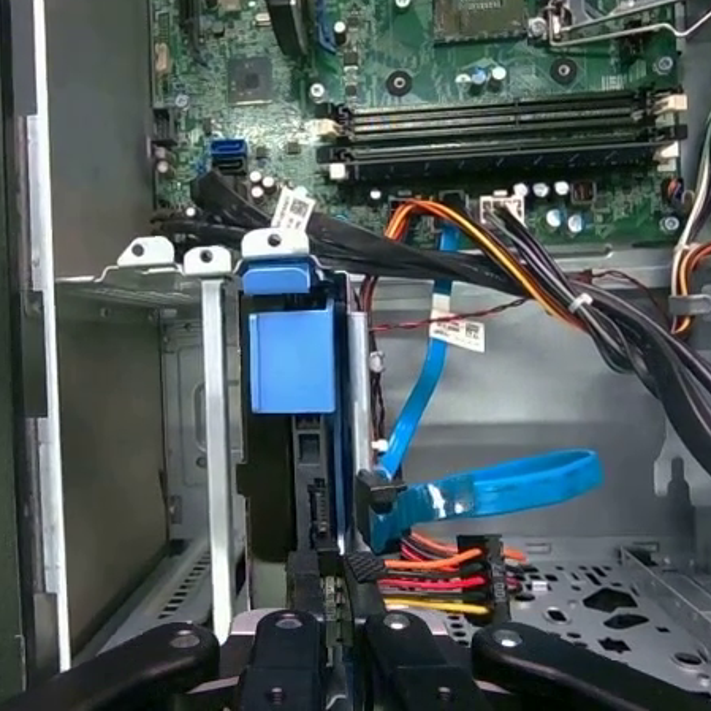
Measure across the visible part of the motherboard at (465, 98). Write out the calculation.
Real size: about 23.8 cm
Edges: (154, 98), (683, 98)
Apparent size = 683 - 154 = 529 px
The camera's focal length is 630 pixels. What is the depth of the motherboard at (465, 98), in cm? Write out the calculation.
Distance = focal length * real size / apparent size = 630 * 23.8 / 529 = 28.3 cm
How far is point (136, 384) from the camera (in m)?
0.281
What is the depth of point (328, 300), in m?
0.170
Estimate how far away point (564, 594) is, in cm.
26.3
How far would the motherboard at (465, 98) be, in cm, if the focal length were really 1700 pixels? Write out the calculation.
Distance = focal length * real size / apparent size = 1700 * 23.8 / 529 = 76.5 cm
